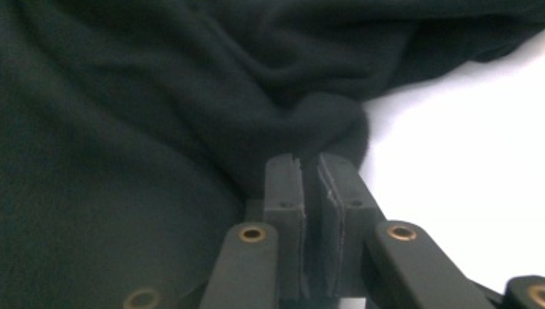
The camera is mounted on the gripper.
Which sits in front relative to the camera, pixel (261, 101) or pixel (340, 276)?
pixel (340, 276)
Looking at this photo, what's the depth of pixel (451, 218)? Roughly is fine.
13 centimetres
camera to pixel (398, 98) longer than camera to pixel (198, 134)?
yes
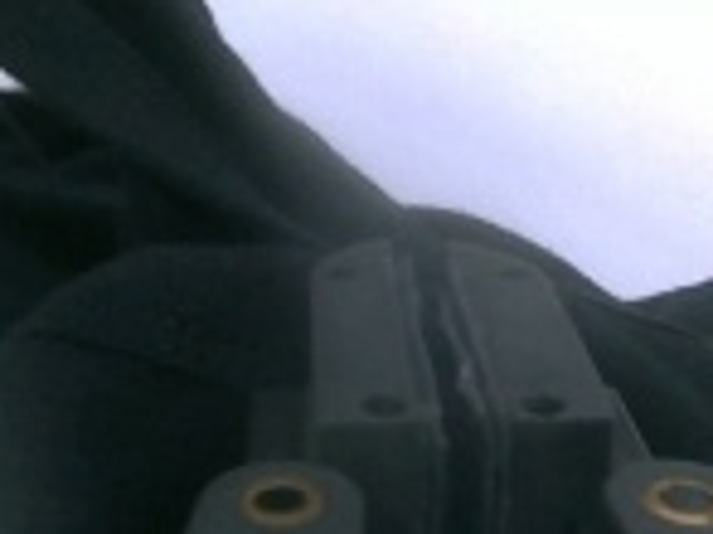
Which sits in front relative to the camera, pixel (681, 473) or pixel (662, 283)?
pixel (681, 473)
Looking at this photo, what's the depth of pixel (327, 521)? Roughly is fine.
7 centimetres
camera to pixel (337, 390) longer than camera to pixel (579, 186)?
no
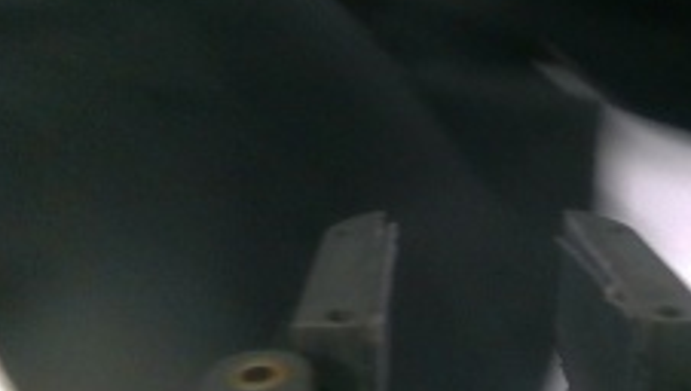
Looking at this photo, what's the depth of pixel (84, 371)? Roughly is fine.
17 centimetres
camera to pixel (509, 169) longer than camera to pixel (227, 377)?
yes
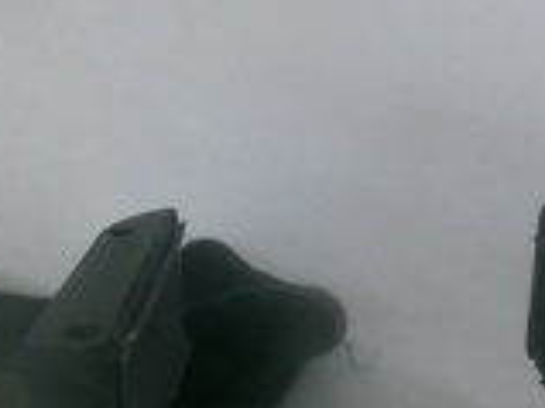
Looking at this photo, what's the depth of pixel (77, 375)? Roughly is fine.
7 centimetres
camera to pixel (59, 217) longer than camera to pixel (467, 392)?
yes
